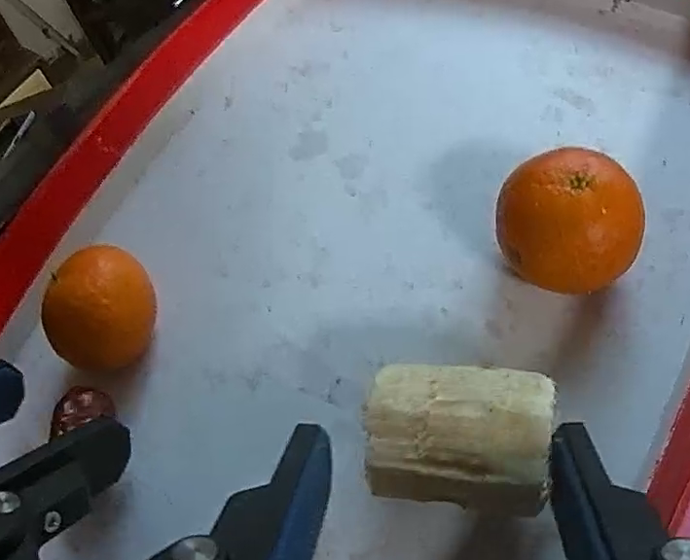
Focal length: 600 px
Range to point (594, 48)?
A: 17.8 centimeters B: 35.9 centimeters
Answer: A: 17.8 centimeters
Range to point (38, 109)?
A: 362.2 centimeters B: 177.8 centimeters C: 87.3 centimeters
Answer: C: 87.3 centimeters
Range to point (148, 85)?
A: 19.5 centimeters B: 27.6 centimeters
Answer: A: 19.5 centimeters
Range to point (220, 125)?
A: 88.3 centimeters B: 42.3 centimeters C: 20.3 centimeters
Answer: C: 20.3 centimeters
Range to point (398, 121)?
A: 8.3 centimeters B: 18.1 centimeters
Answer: B: 18.1 centimeters
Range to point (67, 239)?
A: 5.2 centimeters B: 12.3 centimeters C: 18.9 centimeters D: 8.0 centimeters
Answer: C: 18.9 centimeters
